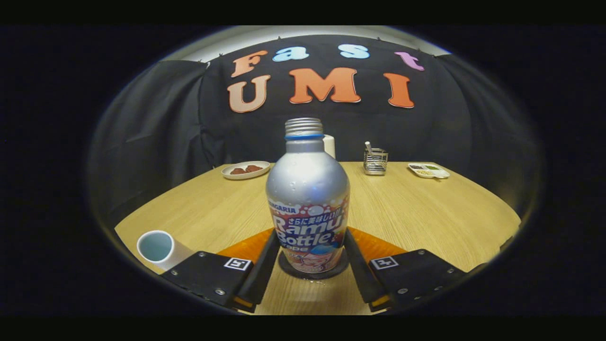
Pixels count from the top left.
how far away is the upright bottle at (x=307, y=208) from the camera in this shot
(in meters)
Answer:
Estimated at 0.095 m.
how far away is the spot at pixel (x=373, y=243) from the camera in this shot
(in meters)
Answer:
Estimated at 0.102 m.
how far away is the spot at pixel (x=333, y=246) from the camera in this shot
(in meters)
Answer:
Estimated at 0.115 m.
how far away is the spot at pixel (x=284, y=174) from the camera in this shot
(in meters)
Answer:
Estimated at 0.099 m.
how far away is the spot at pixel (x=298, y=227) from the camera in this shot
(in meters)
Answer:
Estimated at 0.102 m.
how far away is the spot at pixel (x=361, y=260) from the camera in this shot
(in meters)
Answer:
Estimated at 0.081 m.
